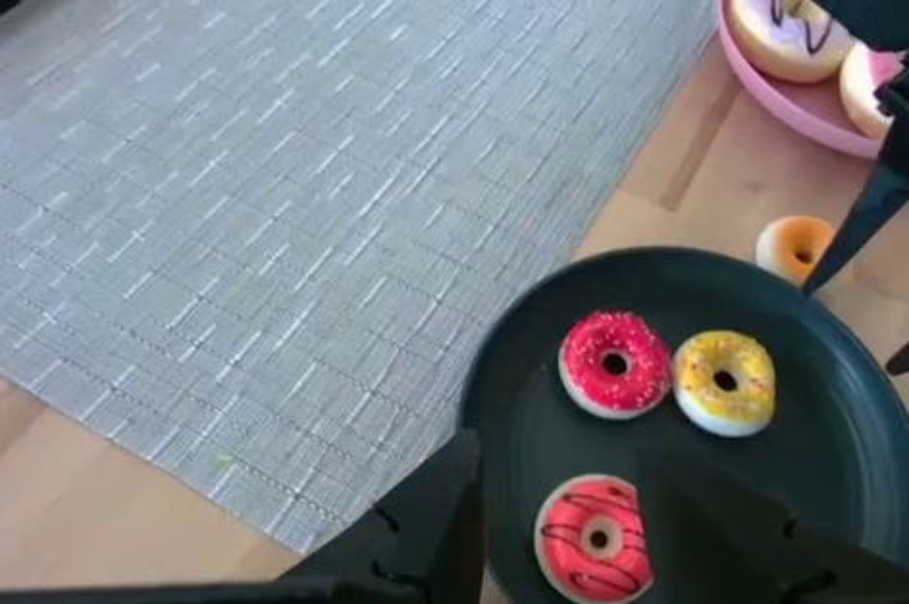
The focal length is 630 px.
I'd like to know the width of the yellow donut at (x=725, y=366). Give it in mm. Format: JSON
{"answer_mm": 48}

Set the gripper width for the red donut at (x=613, y=352): how wide is it in mm? Format: JSON
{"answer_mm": 52}

Depth estimate for the paler small donut at (x=588, y=526), please. Give it in mm. Format: JSON
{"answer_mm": 258}

